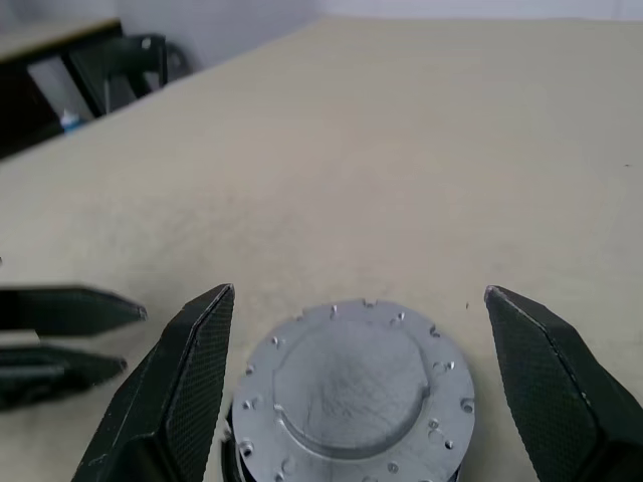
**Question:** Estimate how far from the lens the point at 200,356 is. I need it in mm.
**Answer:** approximately 76 millimetres

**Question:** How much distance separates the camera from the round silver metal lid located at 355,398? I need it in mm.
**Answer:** approximately 118 millimetres

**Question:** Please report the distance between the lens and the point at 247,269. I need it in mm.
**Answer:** approximately 239 millimetres

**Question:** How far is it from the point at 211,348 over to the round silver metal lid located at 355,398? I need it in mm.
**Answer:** approximately 55 millimetres

